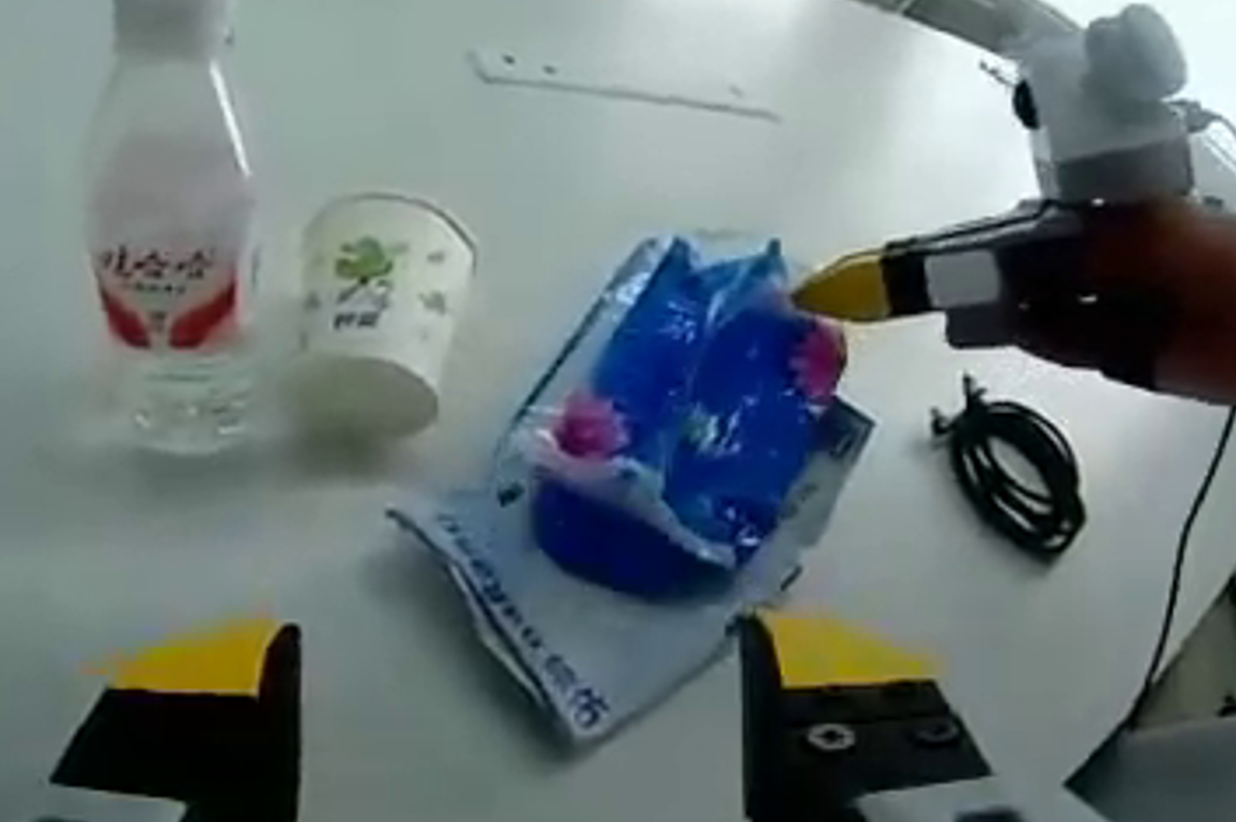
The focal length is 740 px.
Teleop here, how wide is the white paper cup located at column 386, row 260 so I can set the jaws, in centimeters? 5.7 cm
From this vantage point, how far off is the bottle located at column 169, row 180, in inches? 6.9 in
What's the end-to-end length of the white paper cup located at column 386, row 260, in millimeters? 94 mm
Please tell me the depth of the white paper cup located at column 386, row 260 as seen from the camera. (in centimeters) 27.1 cm
